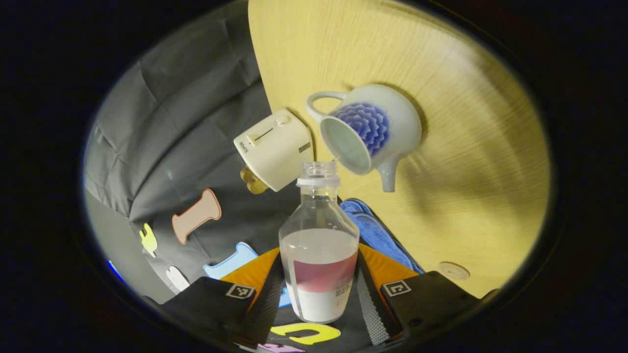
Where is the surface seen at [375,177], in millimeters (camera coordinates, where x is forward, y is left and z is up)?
(266, -109, 4)

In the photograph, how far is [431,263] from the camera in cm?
24.0

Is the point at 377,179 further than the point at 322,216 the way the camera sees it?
Yes

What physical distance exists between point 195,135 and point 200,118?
0.066 metres

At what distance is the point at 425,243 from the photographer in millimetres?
228

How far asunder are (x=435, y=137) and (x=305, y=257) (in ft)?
0.513

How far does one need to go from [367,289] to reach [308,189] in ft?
0.290

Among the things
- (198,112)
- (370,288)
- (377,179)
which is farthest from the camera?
(198,112)

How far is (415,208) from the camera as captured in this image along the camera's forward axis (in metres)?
0.204

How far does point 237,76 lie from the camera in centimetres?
39.6

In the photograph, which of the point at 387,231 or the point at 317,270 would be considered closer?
the point at 317,270

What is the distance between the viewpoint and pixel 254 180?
444 mm

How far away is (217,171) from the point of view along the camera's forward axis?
0.511 meters

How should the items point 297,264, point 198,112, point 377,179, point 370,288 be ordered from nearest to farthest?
point 370,288 < point 297,264 < point 377,179 < point 198,112

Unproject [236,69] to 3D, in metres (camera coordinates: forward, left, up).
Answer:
(0.384, 0.287, 0.456)

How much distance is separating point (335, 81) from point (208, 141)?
458 mm

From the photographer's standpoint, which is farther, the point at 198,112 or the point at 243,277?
the point at 198,112

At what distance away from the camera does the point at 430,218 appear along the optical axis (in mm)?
183

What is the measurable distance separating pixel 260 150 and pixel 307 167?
0.255 meters

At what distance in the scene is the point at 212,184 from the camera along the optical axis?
514mm

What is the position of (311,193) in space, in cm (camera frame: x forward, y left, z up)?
(11.1, 0.2, -1.2)

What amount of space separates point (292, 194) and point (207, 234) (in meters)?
0.410

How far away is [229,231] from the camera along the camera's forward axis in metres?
0.491
